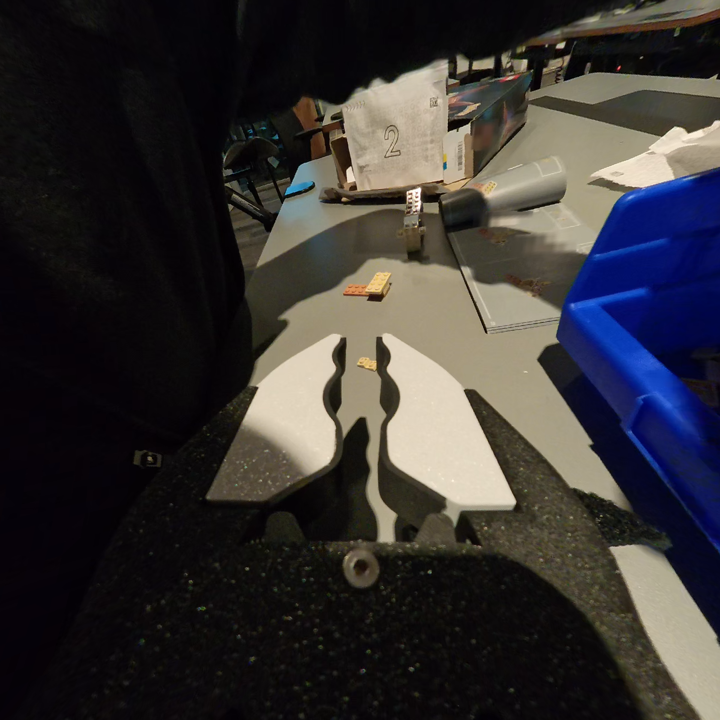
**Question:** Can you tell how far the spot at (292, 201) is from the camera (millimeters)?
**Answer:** 612 mm.

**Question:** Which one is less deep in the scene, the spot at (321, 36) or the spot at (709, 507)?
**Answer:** The spot at (709, 507).

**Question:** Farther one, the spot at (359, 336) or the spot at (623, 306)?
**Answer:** The spot at (359, 336).

